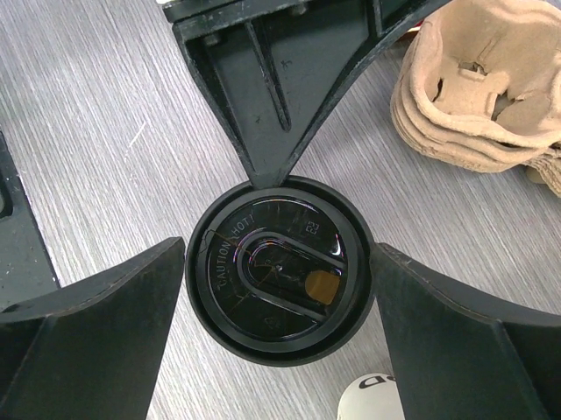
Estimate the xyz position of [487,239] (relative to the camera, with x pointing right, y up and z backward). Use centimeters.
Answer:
(16.7, -2.4, -27.6)

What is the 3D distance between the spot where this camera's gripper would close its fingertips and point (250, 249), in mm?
11

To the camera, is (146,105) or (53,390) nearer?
(53,390)

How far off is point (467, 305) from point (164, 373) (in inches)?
9.67

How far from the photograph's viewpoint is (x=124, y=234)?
0.272 meters

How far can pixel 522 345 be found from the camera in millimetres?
56

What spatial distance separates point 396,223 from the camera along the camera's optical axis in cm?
27.6

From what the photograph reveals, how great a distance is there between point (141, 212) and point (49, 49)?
0.166 metres

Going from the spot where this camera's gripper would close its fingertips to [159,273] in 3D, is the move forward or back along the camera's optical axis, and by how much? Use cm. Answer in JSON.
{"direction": "back", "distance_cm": 3.0}

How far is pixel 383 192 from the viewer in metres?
0.280

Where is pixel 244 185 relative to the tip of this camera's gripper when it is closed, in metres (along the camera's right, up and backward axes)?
(-0.014, 0.029, -0.012)

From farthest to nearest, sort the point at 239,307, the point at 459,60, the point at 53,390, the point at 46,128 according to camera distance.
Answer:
the point at 46,128, the point at 459,60, the point at 239,307, the point at 53,390

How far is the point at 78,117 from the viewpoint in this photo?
0.285m

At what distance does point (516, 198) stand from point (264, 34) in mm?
264

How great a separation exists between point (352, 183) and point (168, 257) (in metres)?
0.185

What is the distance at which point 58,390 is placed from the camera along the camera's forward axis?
6.9cm

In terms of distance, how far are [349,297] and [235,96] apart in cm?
9.5

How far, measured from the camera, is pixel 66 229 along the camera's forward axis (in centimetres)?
27.2

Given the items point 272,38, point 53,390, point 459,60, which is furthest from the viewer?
point 459,60

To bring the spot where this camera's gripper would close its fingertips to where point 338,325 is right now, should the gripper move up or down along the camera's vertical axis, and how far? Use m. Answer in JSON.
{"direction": "down", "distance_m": 0.030}

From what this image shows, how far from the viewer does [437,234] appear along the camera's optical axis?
276 millimetres

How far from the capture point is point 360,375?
10.25 inches

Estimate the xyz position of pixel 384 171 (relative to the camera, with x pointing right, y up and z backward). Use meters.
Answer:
(0.084, 0.031, -0.282)

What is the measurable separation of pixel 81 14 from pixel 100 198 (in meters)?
0.166

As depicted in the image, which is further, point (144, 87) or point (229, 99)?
point (144, 87)

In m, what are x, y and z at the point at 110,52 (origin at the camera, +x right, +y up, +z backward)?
(-0.147, 0.135, -0.293)
